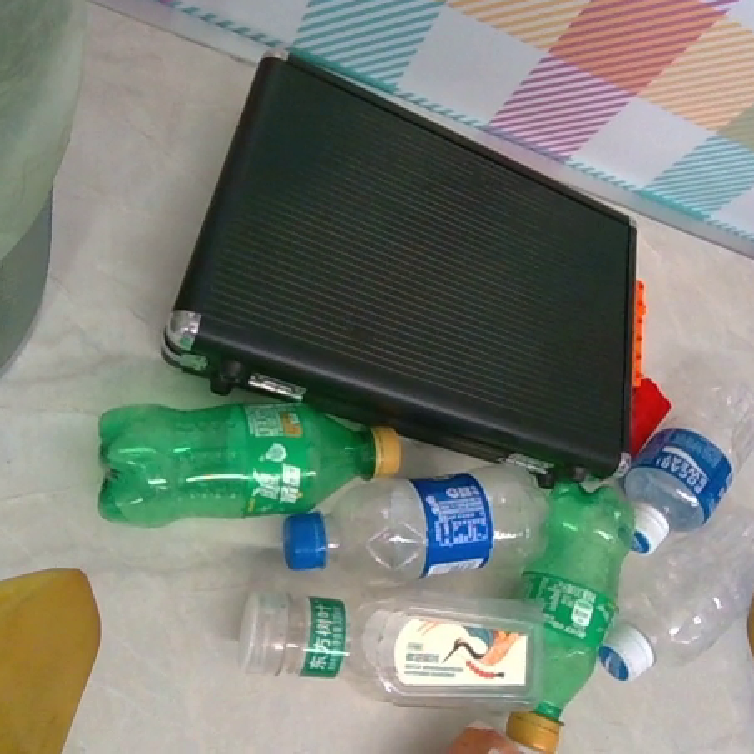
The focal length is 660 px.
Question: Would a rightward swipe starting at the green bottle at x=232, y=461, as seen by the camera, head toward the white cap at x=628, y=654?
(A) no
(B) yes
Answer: (B)

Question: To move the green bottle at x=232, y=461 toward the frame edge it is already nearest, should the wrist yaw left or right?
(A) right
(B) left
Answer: (A)

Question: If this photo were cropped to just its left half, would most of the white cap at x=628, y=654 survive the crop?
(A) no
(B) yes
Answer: (A)

